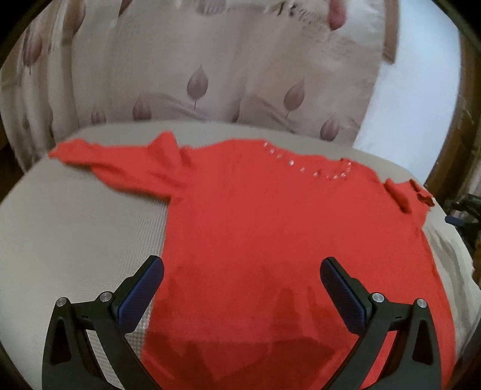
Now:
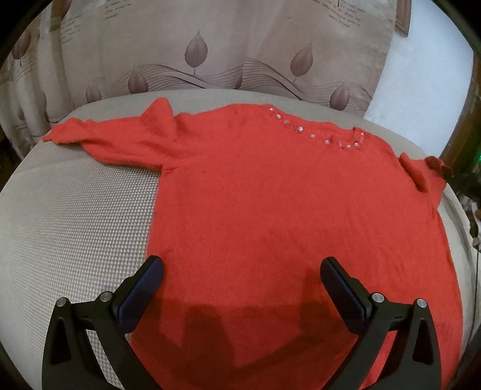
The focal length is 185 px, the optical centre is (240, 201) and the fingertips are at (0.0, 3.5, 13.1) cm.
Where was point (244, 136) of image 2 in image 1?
[242, 169]
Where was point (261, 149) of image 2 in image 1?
[256, 181]
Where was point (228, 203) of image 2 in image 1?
[228, 229]
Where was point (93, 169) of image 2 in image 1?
[102, 192]
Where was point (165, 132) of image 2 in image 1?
[171, 164]
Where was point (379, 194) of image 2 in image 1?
[362, 218]
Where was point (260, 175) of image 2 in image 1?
[255, 205]
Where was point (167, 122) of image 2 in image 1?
[173, 154]
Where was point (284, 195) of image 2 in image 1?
[278, 222]
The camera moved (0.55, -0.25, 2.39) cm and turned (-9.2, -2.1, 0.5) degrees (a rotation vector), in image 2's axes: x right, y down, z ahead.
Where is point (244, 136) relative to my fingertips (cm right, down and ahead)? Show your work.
Match in image 1: (242, 169)
Lens distortion: small
Without the rotation = (242, 169) rotated by (9.2, 2.1, -0.5) degrees = (249, 137)
Disparity in x = 249 - 244 = 5 px, too small to triangulate
Depth by eye ≈ 21.8 cm
Right of the camera ≈ 0.5 cm
Down from the camera ≈ -8.1 cm
Offset = (right, down, depth) - fingertips = (0.5, -8.1, 21.8) - (0.0, 3.5, 13.1) = (0.5, -11.6, 8.7) cm
If I closed now, would that point be between the fingertips? no
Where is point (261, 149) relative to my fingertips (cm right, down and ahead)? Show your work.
Match in image 1: (256, 181)
Lens distortion: small
Without the rotation = (256, 181) rotated by (9.2, 2.1, -0.5) degrees = (263, 150)
Disparity in x = 263 - 261 = 2 px, too small to triangulate
Depth by eye ≈ 20.4 cm
Right of the camera ≈ 2.4 cm
Down from the camera ≈ -5.9 cm
Offset = (right, down, depth) - fingertips = (2.4, -5.9, 20.4) - (0.0, 3.5, 13.1) = (2.4, -9.4, 7.3) cm
If I closed now, would that point be between the fingertips? no
